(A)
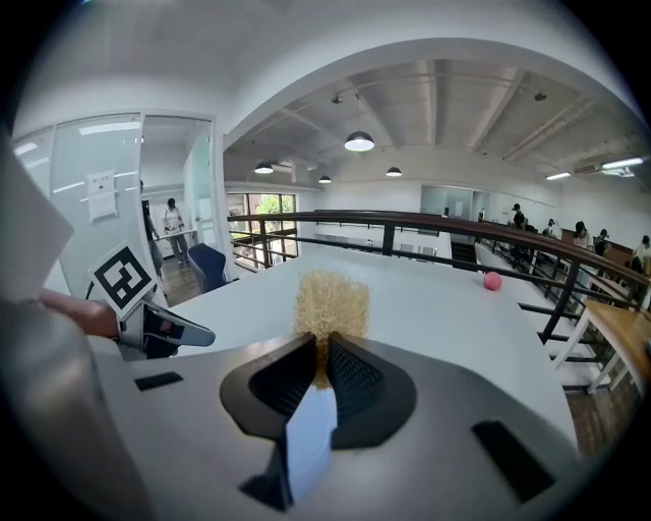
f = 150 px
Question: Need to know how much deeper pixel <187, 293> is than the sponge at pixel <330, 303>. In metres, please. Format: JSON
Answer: {"value_m": 1.79}

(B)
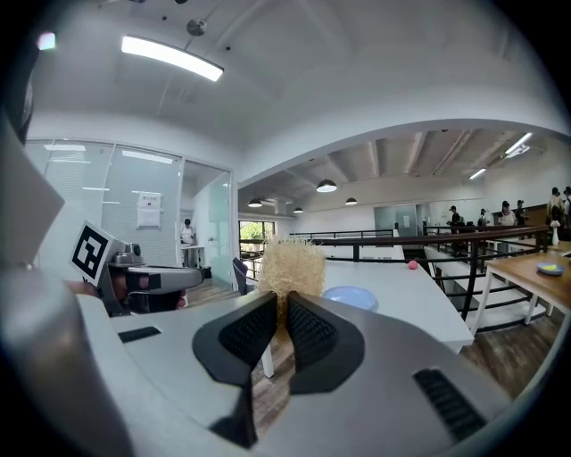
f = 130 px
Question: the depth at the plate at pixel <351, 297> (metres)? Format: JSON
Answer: {"value_m": 0.59}

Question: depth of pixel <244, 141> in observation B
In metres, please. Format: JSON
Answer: {"value_m": 2.67}

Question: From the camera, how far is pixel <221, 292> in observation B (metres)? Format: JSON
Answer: {"value_m": 2.41}

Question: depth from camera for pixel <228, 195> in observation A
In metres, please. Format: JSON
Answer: {"value_m": 4.60}

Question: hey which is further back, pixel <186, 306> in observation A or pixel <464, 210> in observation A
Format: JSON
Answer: {"value": "pixel <464, 210> in observation A"}

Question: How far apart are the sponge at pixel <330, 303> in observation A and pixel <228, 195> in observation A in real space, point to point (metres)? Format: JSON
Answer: {"value_m": 6.04}

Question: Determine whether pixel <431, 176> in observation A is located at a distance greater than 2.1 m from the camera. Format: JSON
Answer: {"value": true}

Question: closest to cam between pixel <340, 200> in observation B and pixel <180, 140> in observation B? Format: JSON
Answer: {"value": "pixel <180, 140> in observation B"}

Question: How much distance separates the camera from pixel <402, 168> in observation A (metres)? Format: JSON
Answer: {"value_m": 5.14}

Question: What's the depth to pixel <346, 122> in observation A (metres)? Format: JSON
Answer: {"value_m": 3.54}

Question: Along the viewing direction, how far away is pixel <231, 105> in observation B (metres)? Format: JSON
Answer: {"value_m": 2.17}

